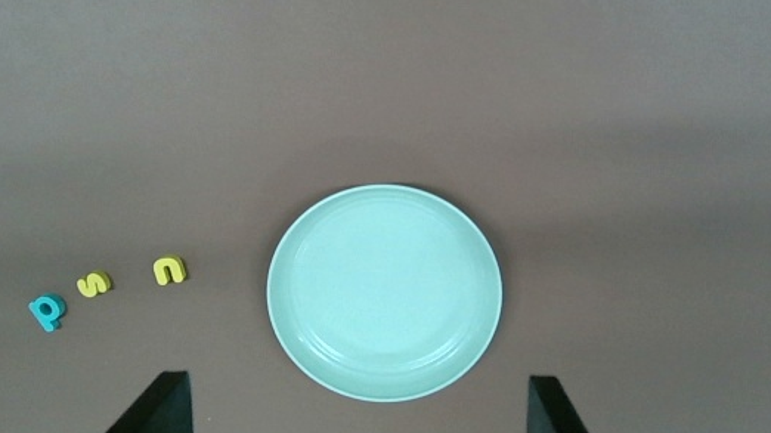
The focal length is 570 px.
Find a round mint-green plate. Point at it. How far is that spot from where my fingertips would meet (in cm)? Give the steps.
Where the fingertips would meet: at (364, 387), depth ≈ 16.4 cm
Round mint-green plate: at (387, 288), depth ≈ 50.1 cm
Forward = object depth - fingertip depth = 50.1 - 16.4 = 33.7 cm
Right of the fingertips ≈ -0.2 cm
Down from the fingertips ≈ 3.6 cm
Total distance = √(forward² + right² + down²) = √(33.7² + (-0.2)² + 3.6²) = 33.9 cm
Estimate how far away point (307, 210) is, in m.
0.468
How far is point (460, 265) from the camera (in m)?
0.492
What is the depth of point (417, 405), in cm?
53.1
